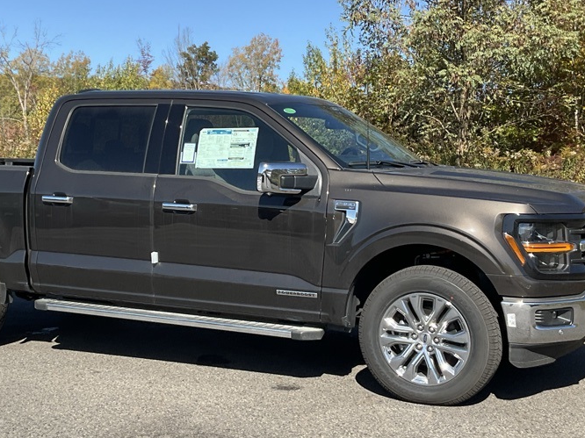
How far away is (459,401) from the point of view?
5019 millimetres

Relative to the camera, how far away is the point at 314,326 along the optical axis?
5833mm

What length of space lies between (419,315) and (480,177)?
1.02 meters

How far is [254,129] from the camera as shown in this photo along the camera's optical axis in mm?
5625

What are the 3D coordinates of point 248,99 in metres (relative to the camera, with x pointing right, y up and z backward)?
(-0.32, 0.85, -5.70)

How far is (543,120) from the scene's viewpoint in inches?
827

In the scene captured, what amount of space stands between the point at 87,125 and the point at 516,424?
3.71 meters

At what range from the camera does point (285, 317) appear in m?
5.41

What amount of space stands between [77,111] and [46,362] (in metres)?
1.94

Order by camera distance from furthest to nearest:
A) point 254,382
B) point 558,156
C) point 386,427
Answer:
point 558,156, point 254,382, point 386,427

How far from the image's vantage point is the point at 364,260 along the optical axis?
16.9ft

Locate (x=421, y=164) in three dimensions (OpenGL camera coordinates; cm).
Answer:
(97, 41, -611)

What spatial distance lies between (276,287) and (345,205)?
0.72 m

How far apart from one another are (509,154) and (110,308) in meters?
11.9

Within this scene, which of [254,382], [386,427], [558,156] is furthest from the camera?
[558,156]

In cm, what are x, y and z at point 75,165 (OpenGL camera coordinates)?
(-165, 41, -604)

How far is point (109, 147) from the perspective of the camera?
5.99 meters

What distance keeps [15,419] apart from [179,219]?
5.59ft

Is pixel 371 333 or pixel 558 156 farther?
pixel 558 156

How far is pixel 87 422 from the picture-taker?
15.3ft

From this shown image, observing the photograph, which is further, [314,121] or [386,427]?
[314,121]

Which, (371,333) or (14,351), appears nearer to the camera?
(371,333)

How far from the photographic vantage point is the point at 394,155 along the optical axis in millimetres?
6101
